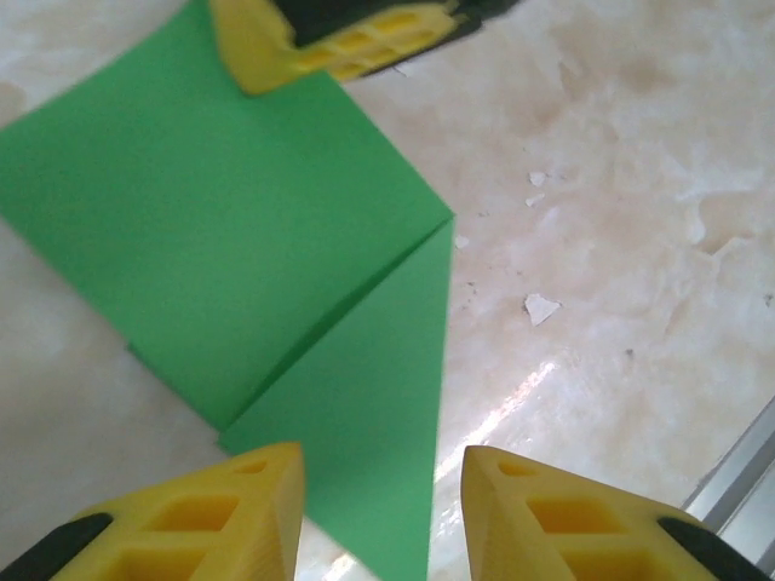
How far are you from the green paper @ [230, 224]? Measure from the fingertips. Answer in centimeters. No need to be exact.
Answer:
About 8 centimeters from the green paper @ [230, 224].
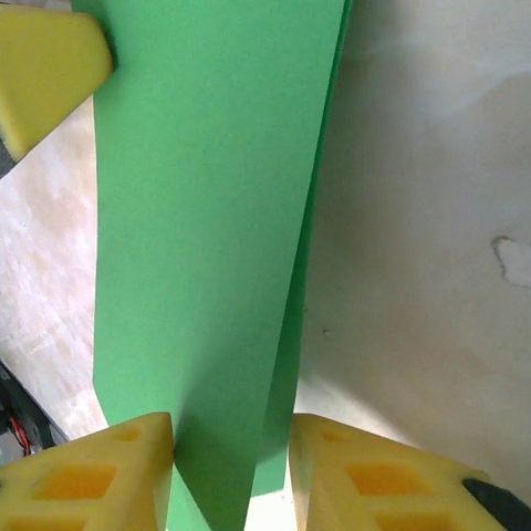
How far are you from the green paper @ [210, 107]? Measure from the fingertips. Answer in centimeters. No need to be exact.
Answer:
About 7 centimeters from the green paper @ [210, 107].
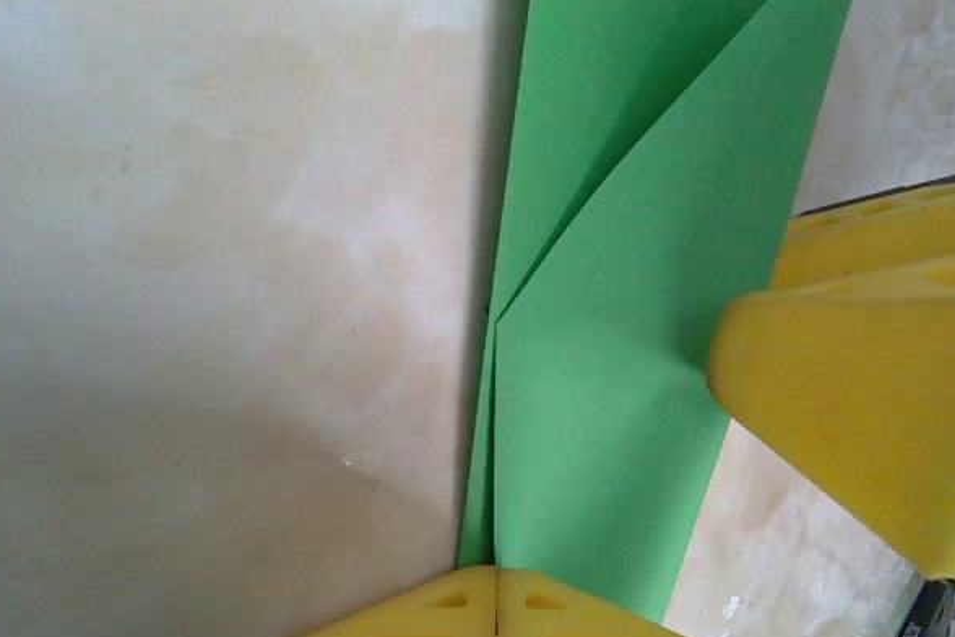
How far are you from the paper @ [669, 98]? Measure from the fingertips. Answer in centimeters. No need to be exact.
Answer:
About 8 centimeters from the paper @ [669, 98].
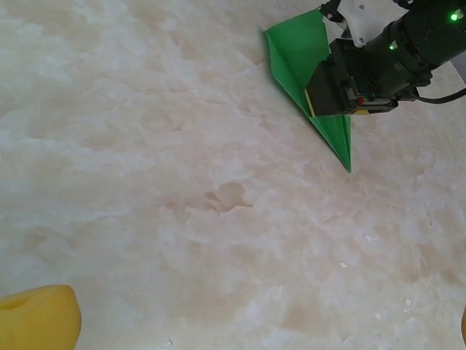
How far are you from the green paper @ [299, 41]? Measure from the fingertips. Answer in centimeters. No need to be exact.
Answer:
About 41 centimeters from the green paper @ [299, 41].
